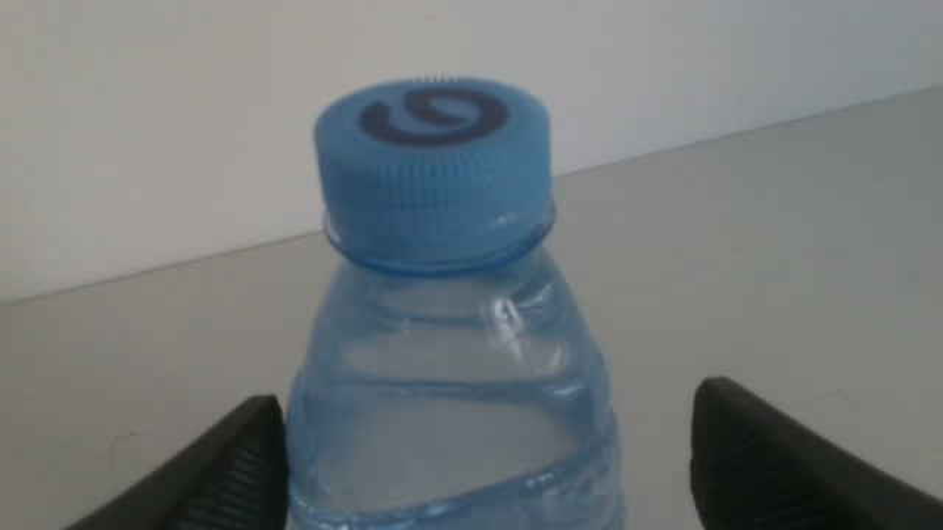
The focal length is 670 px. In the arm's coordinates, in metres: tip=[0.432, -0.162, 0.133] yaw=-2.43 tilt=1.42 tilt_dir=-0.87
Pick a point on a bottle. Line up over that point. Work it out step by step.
Bottle: pixel (453, 432)
Spot straight below the gripper: below the image
Gap right in the image ≈ -0.012 m
Gap up in the image ≈ 0.100 m
Image right, in the arm's axes = (cos(yaw), sin(yaw)) = (cos(-2.43), sin(-2.43)) = (-0.757, -0.653)
Image up, in the arm's axes = (-sin(yaw), cos(yaw)) = (0.653, -0.757)
Move = gap right × image right + gap up × image up = -0.012 × (-0.757, -0.653) + 0.100 × (0.653, -0.757) = (0.074, -0.068) m
Goal = tip + move = (0.432, -0.162) + (0.074, -0.068) = (0.506, -0.230) m
Length of the move = √(0.074² + (-0.068)²) = 0.100 m
Lined up to begin with (within 0.02 m)? 0.100 ≥ 0.02, so no
